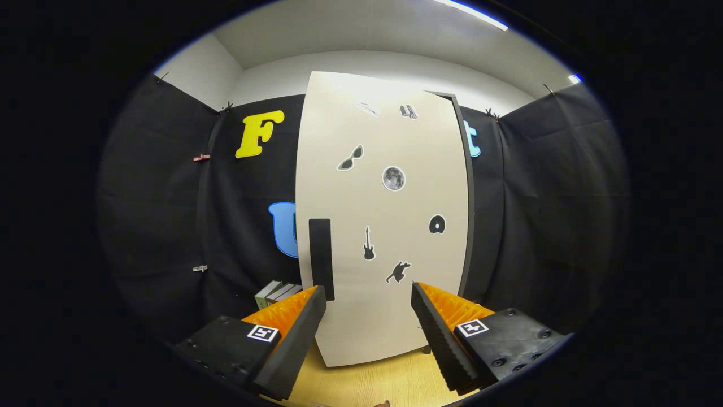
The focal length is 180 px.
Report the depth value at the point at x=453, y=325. It's roughly 3.0 in from the lens.
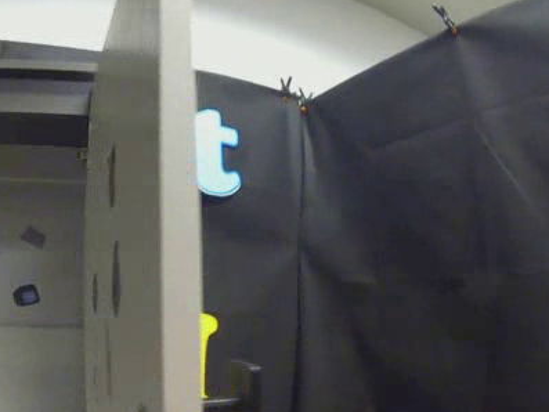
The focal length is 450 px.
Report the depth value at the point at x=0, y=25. It's roughly 41.7 in from the lens.
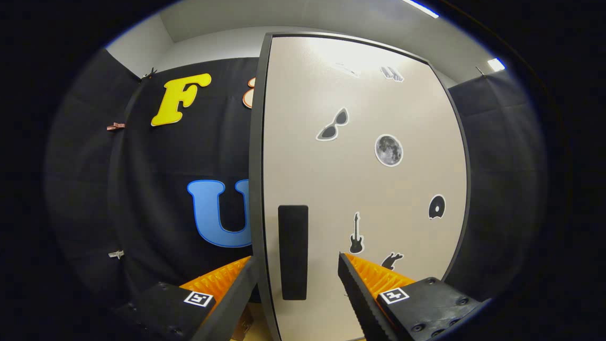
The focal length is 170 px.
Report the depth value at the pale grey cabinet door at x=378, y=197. It's roughly 7.9 in from the lens.
